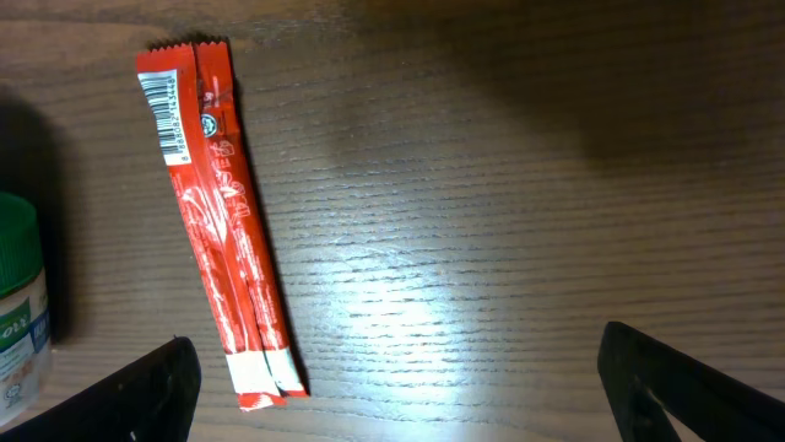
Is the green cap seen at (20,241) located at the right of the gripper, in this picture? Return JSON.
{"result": false}
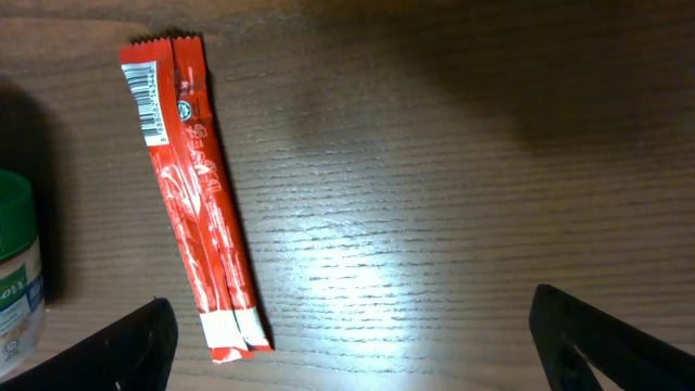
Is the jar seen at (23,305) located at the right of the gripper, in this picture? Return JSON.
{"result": false}
